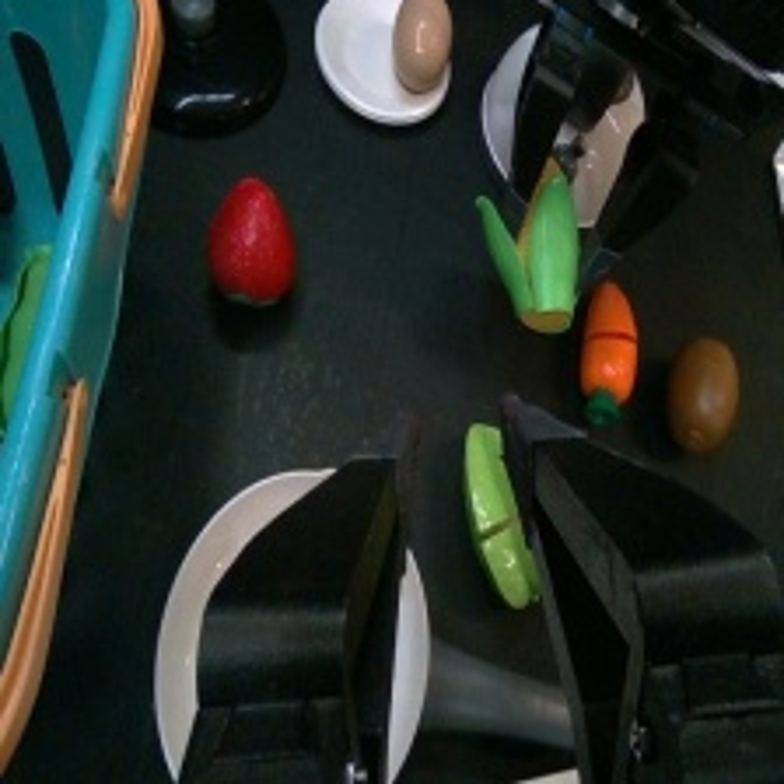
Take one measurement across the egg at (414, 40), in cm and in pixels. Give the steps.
True size ≈ 4.2 cm
Endpoints: (393, 40), (449, 40)
Size in the image = 449 − 393 = 56 px
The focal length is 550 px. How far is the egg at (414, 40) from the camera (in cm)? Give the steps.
Depth = focal length × true size ÷ size in the image = 550 × 4.2 ÷ 56 = 41.2 cm
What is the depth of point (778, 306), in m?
0.47
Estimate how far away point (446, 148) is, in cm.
42.3
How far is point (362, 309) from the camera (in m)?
0.36
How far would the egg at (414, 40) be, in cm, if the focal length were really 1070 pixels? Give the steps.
Depth = focal length × true size ÷ size in the image = 1070 × 4.2 ÷ 56 = 80.2 cm
